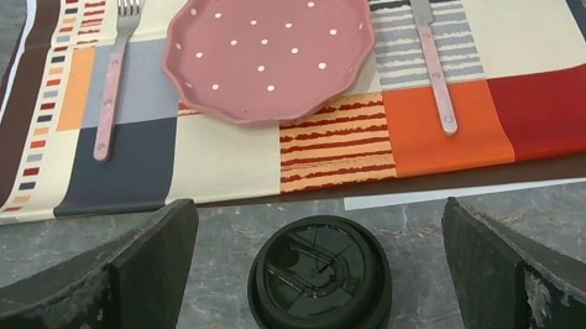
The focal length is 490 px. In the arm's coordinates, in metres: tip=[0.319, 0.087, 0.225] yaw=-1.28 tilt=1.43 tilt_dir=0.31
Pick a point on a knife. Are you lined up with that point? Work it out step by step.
Knife: at (422, 9)
Going straight down, the gripper lands at: (346, 315)
Offset right in the picture ≈ 0.077 m
Offset up in the picture ≈ 0.296 m
Picture right, in the arm's axes = (cos(yaw), sin(yaw)) = (cos(-1.28), sin(-1.28)) = (0.287, -0.958)
Picture up, in the arm's axes = (-sin(yaw), cos(yaw)) = (0.958, 0.287)
Move = offset right × picture right + offset up × picture up = 0.077 × (0.287, -0.958) + 0.296 × (0.958, 0.287) = (0.306, 0.011) m
New position = tip + move = (0.319, 0.087) + (0.306, 0.011) = (0.625, 0.098) m
Distance to move = √(0.306² + 0.011²) = 0.306 m
Lined up (within 0.02 m)? 0.306 ≥ 0.02, so no
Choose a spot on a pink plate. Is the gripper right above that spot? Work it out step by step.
Pink plate: at (268, 42)
Going straight down, the gripper lands at: (346, 315)
Offset right in the picture ≈ -0.070 m
Offset up in the picture ≈ 0.262 m
Picture right, in the arm's axes = (cos(yaw), sin(yaw)) = (cos(-1.28), sin(-1.28)) = (0.287, -0.958)
Picture up, in the arm's axes = (-sin(yaw), cos(yaw)) = (0.958, 0.287)
Move = offset right × picture right + offset up × picture up = -0.070 × (0.287, -0.958) + 0.262 × (0.958, 0.287) = (0.231, 0.142) m
New position = tip + move = (0.319, 0.087) + (0.231, 0.142) = (0.550, 0.229) m
Distance to move = √(0.231² + 0.142²) = 0.271 m
Lined up (within 0.02 m)? 0.271 ≥ 0.02, so no
